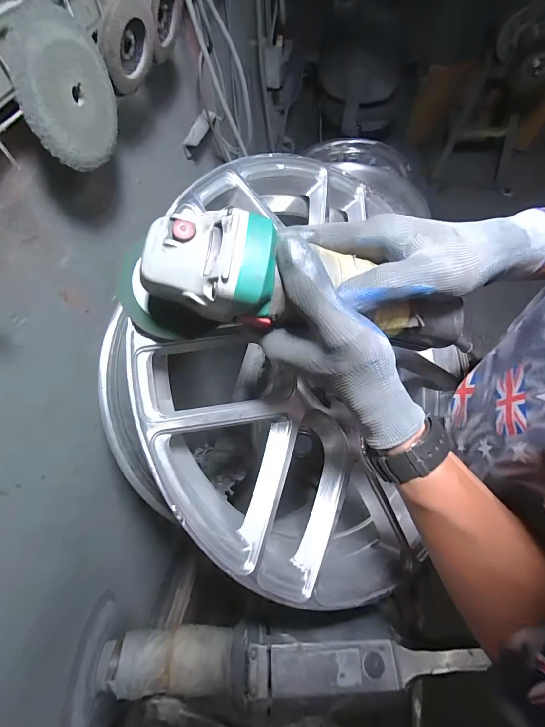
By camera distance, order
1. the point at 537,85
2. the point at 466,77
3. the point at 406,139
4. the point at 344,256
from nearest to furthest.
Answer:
the point at 344,256
the point at 537,85
the point at 466,77
the point at 406,139

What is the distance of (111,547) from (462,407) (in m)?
0.662

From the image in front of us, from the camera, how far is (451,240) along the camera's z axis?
220mm

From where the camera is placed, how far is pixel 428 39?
1.187 metres

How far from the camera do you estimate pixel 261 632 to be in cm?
40.2

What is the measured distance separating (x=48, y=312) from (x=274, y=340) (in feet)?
1.099

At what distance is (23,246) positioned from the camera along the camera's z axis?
14.00 inches

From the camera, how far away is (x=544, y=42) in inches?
42.45

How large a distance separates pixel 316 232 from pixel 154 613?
1.109 m

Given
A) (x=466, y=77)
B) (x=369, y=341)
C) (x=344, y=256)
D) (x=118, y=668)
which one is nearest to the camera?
(x=369, y=341)

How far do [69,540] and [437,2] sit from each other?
1821 millimetres

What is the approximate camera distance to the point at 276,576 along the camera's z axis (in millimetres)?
315

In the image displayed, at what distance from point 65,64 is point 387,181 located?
0.890 metres

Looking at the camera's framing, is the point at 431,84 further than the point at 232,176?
Yes

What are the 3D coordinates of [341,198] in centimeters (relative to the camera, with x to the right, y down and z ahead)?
(10.2, -24.5, 46.6)

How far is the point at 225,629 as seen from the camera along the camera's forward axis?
426mm

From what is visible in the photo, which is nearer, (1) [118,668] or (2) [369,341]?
(2) [369,341]

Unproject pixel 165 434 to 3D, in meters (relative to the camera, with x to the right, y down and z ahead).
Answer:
(-0.090, 0.058, 0.278)

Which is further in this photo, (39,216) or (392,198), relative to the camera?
(392,198)

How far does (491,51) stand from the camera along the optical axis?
1.254m

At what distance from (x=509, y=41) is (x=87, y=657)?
214.9 centimetres

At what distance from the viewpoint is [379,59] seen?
124.2 centimetres

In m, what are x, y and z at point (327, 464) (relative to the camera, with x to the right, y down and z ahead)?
(0.065, 0.116, 0.387)
